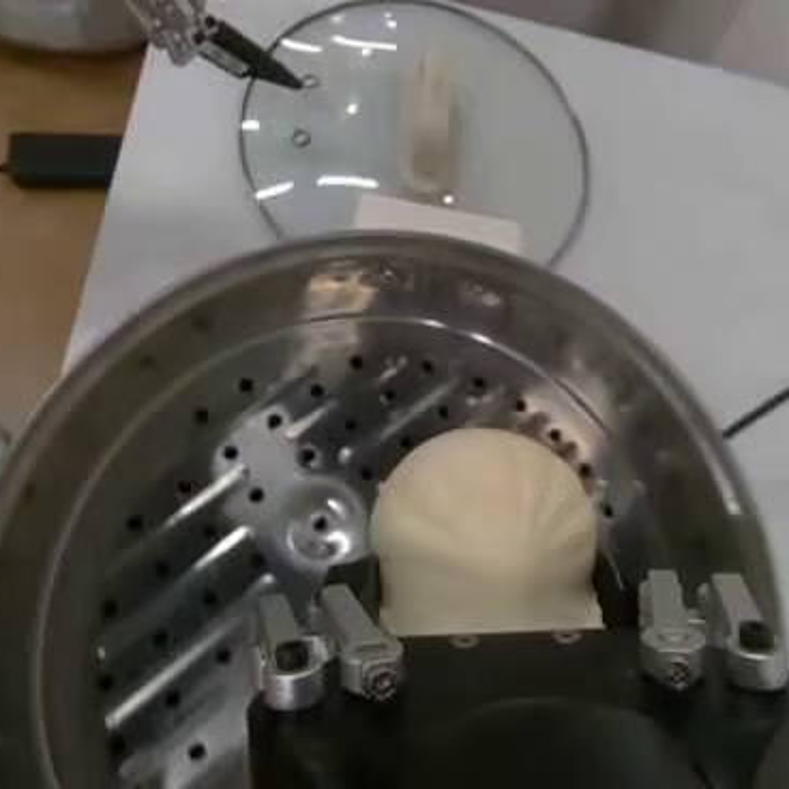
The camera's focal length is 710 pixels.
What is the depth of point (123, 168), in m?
0.52
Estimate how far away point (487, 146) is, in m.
0.56
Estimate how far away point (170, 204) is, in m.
0.52
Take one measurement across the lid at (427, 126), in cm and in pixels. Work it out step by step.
Actual size ≈ 27.0 cm
Edge pixels: (244, 109), (584, 141)
Size in the image = √((584 − 244)² + (141 − 109)²) = 342 px
